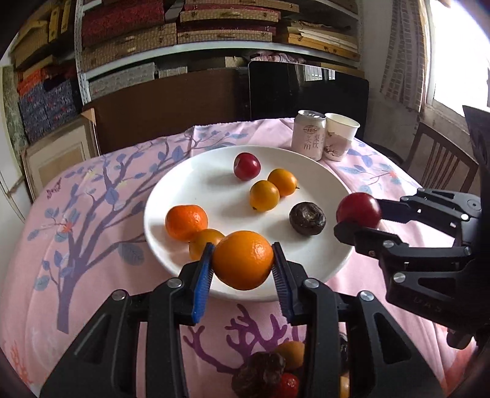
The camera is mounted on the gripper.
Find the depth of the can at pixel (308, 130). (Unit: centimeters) 29.8 centimeters.
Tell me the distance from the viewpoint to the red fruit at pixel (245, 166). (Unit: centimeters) 26.1 centimeters.
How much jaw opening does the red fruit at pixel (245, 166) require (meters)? 0.039 meters.
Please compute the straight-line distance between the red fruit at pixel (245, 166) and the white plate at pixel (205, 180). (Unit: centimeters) 6.5 centimeters.
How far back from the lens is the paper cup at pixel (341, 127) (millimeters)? 290 millimeters.
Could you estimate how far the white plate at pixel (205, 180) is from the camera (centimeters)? 27.8 centimeters.
